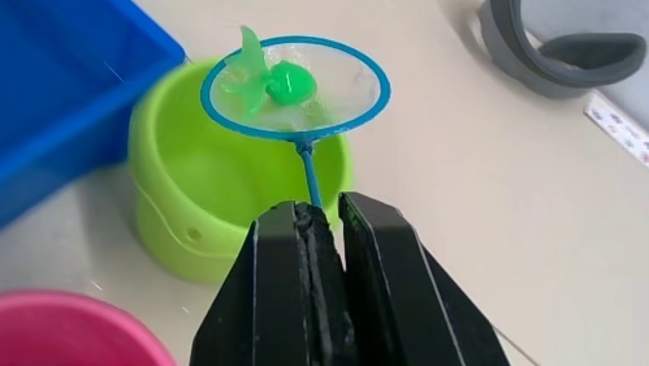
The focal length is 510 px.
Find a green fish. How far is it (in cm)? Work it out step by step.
Pixel: (272, 85)
Edges: (243, 110), (276, 63)
Size in pixels = √((276 − 243)² + (110 − 63)²) = 57 px
Actual size ≈ 2.4 cm
Distance = focal length × actual size / size in pixels = 510 × 2.4 / 57 = 21.5 cm
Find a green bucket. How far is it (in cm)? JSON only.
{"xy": [211, 186], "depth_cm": 30.0}
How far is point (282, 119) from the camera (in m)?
0.209
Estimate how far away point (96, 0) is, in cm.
28.4
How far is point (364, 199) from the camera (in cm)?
8.9
